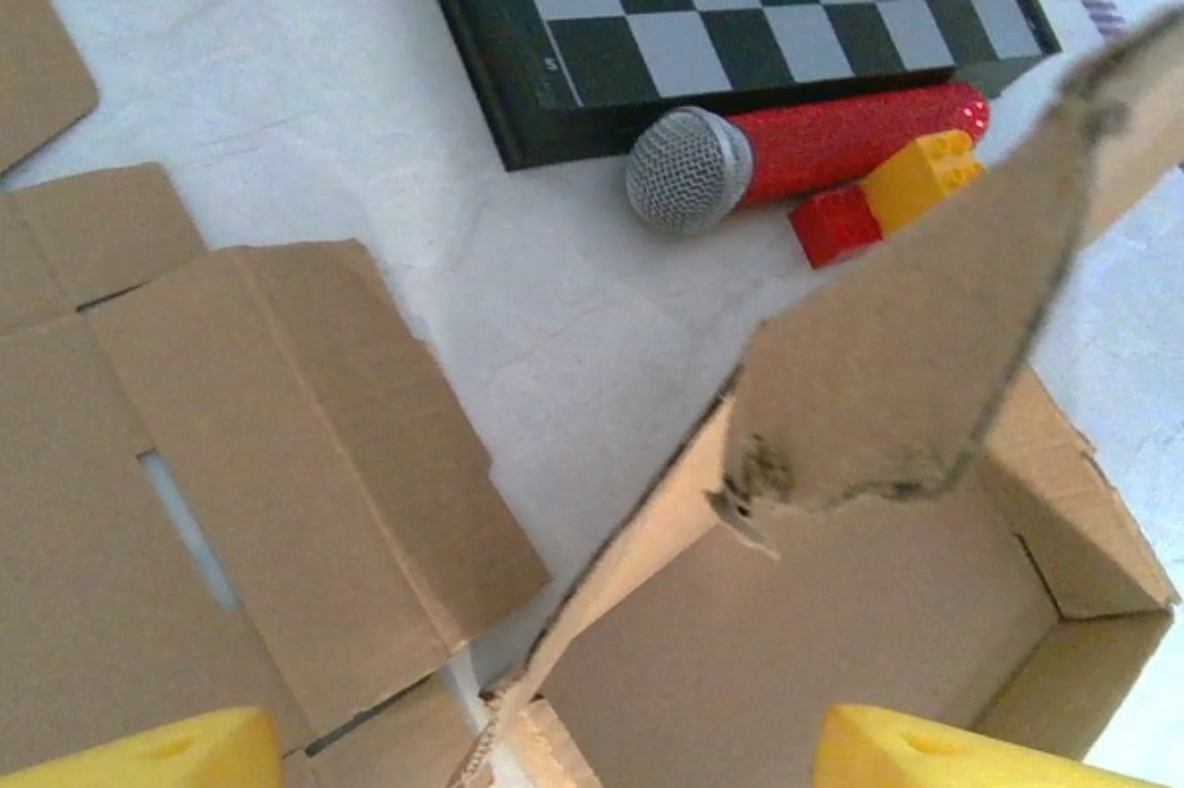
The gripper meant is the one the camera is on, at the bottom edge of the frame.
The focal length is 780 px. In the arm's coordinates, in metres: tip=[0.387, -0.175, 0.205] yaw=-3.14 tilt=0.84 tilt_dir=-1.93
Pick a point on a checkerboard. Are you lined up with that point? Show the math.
Checkerboard: at (593, 58)
Where the gripper would land if it went straight down: (338, 726)
Error right in the image ≈ 0.075 m
Error up in the image ≈ 0.256 m
Image right, in the arm's axes = (cos(yaw), sin(yaw)) = (cos(-3.14), sin(-3.14)) = (-1.000, -0.002)
Image up, in the arm's axes = (-sin(yaw), cos(yaw)) = (0.002, -1.000)
Move = error right * image right + error up * image up = 0.075 * (-1.000, -0.002) + 0.256 * (0.002, -1.000) = (-0.074, -0.256) m
New position = tip + move = (0.387, -0.175) + (-0.074, -0.256) = (0.313, -0.431) m
Distance to move = sqrt((-0.074)^2 + (-0.256)^2) = 0.266 m
Lined up (within 0.02 m)? 0.266 >= 0.02, so no
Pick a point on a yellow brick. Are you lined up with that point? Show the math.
Yellow brick: at (931, 166)
Where the gripper would land if it went straight down: (338, 726)
Error right in the image ≈ 0.237 m
Error up in the image ≈ 0.240 m
Image right, in the arm's axes = (cos(yaw), sin(yaw)) = (cos(-3.14), sin(-3.14)) = (-1.000, -0.002)
Image up, in the arm's axes = (-sin(yaw), cos(yaw)) = (0.002, -1.000)
Move = error right * image right + error up * image up = 0.237 * (-1.000, -0.002) + 0.240 * (0.002, -1.000) = (-0.237, -0.240) m
New position = tip + move = (0.387, -0.175) + (-0.237, -0.240) = (0.150, -0.415) m
Distance to move = sqrt((-0.237)^2 + (-0.240)^2) = 0.337 m
Lined up (within 0.02 m)? 0.337 >= 0.02, so no
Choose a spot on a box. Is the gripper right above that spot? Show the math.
Box: at (206, 492)
Where the gripper would land if it went straight down: (338, 726)
Error right in the image ≈ -0.049 m
Error up in the image ≈ 0.074 m
Image right, in the arm's axes = (cos(yaw), sin(yaw)) = (cos(-3.14), sin(-3.14)) = (-1.000, -0.002)
Image up, in the arm's axes = (-sin(yaw), cos(yaw)) = (0.002, -1.000)
Move = error right * image right + error up * image up = -0.049 * (-1.000, -0.002) + 0.074 * (0.002, -1.000) = (0.049, -0.074) m
New position = tip + move = (0.387, -0.175) + (0.049, -0.074) = (0.436, -0.249) m
Distance to move = sqrt(0.049^2 + (-0.074)^2) = 0.089 m
Lined up (within 0.02 m)? 0.089 >= 0.02, so no
